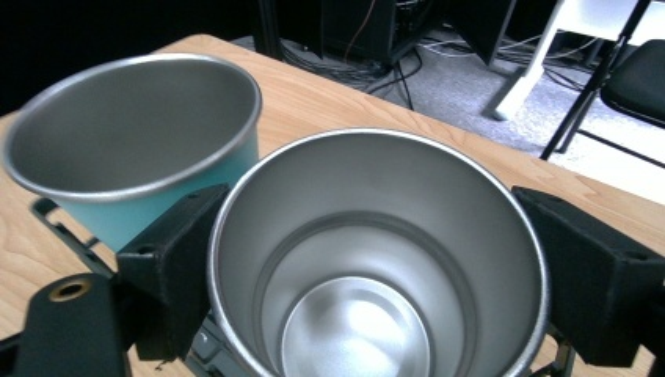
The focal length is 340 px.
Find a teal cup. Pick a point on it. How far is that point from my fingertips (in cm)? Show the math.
Where the fingertips would meet: pixel (358, 208), depth ≈ 11.2 cm
Teal cup: pixel (135, 135), depth ≈ 16.0 cm
Ahead = object depth - fingertip depth = 16.0 - 11.2 = 4.8 cm
Right of the fingertips ≈ -10.1 cm
Down from the fingertips ≈ -3.1 cm
Straight-line distance = √(ahead² + right² + down²) = √(4.8² + (-10.1)² + (-3.1)²) = 11.6 cm
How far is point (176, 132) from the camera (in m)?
0.169
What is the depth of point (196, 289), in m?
0.074
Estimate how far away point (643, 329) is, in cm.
6.2
